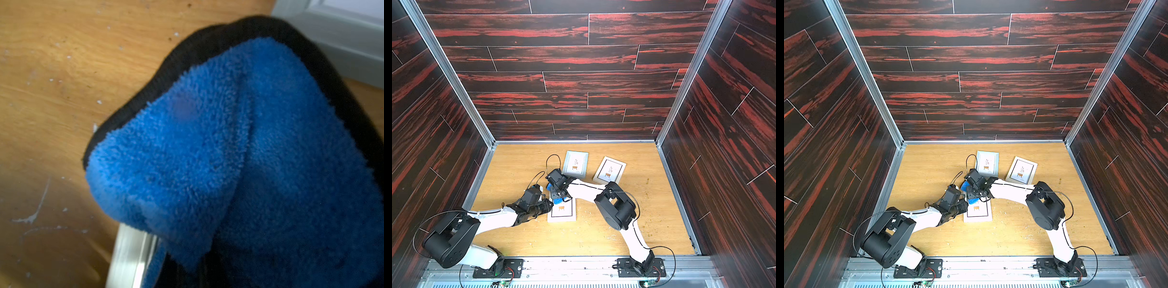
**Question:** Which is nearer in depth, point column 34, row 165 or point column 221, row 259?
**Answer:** point column 221, row 259

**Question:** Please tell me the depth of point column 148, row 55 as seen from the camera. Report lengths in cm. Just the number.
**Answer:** 12.6

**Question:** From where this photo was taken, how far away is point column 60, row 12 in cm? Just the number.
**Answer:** 14.0

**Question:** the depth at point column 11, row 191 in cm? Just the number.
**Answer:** 13.6

